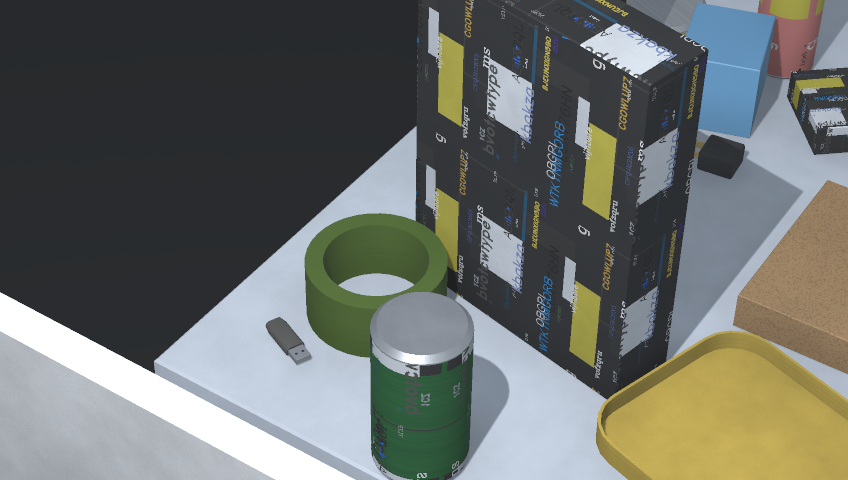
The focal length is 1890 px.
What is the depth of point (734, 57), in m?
1.504
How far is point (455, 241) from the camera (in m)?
1.360
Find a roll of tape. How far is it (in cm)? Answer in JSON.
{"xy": [363, 256], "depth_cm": 139.5}
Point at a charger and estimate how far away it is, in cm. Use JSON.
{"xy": [719, 156], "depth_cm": 148.8}
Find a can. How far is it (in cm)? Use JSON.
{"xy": [421, 386], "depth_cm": 118.4}
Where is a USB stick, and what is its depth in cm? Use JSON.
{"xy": [288, 340], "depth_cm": 134.2}
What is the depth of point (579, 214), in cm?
123.7
